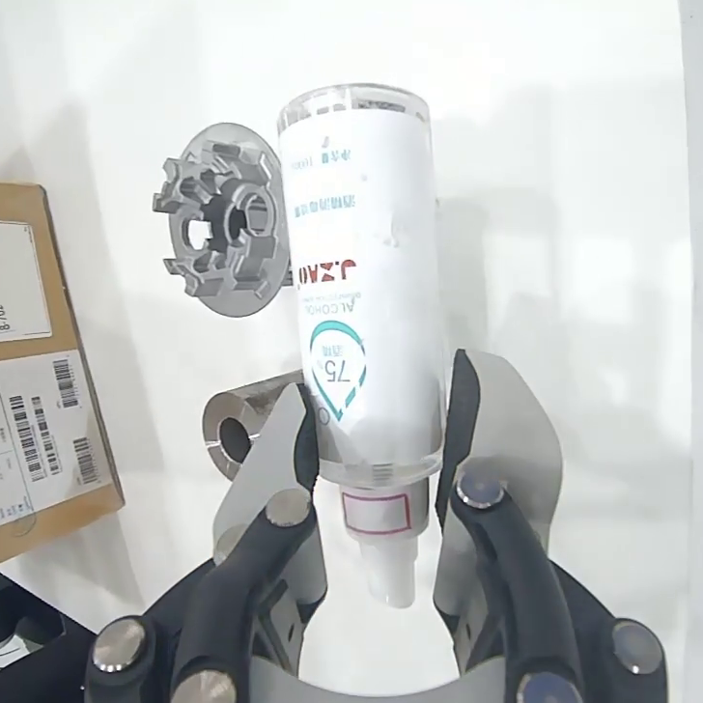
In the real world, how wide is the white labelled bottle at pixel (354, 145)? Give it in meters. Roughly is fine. 0.03
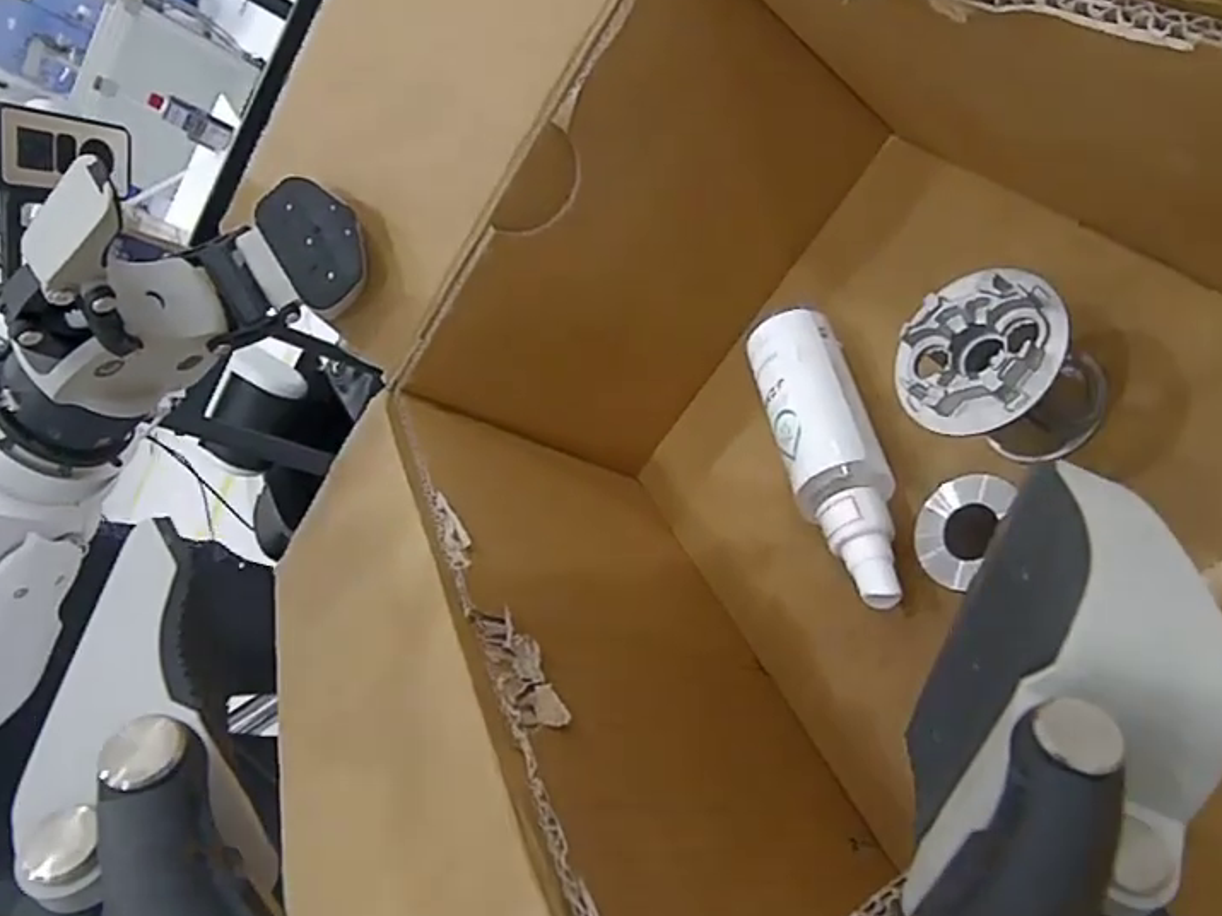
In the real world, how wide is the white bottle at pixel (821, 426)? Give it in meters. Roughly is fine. 0.04
